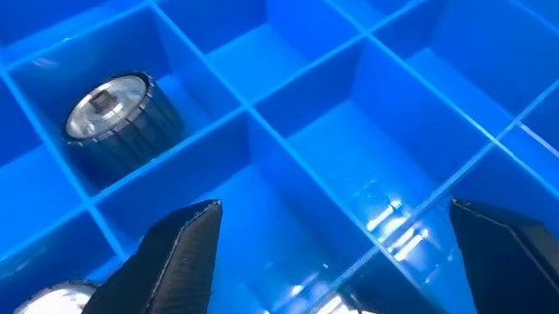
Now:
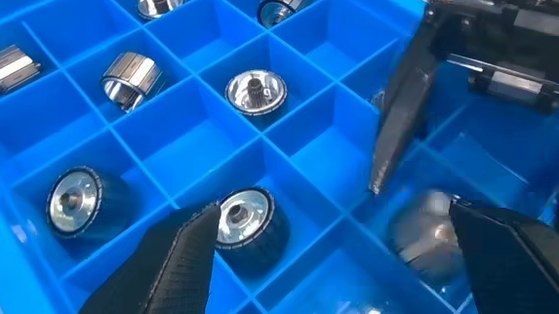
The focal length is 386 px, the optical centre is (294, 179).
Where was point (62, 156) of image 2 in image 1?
out of view
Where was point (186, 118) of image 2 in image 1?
out of view
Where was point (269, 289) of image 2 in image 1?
[125, 199]
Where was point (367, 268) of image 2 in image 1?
[278, 191]
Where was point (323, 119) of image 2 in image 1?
[250, 7]
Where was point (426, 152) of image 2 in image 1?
[370, 43]
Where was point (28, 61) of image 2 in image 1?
out of view
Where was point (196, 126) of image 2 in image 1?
[91, 8]
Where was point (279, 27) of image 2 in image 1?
out of view
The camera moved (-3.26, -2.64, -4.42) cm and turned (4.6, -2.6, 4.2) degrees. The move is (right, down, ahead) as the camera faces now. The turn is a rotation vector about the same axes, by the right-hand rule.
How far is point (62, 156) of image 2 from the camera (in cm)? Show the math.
Match in image 1: out of view, so can't triangulate
Depth by eye ≈ 18.4 cm
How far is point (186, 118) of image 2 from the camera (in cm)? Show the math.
Match in image 1: out of view, so can't triangulate
Depth by eye ≈ 22.1 cm
